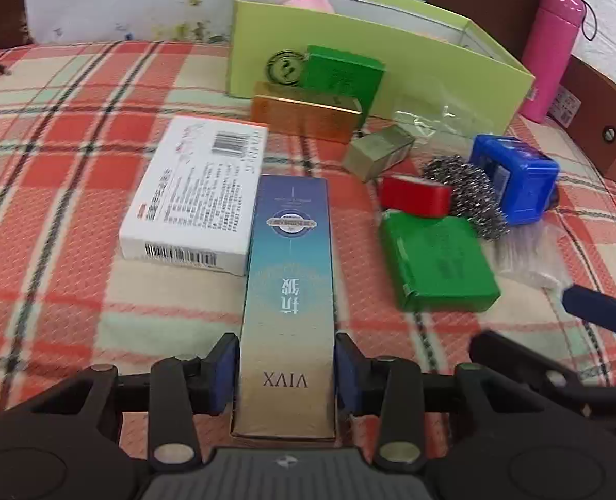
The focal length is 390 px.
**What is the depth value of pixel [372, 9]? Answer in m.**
0.375

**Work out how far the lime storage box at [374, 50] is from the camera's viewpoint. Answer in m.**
0.271

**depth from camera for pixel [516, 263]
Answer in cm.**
24.8

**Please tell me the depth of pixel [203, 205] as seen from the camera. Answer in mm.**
194

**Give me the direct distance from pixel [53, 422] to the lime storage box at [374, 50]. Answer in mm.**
305

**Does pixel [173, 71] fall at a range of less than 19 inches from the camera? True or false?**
true

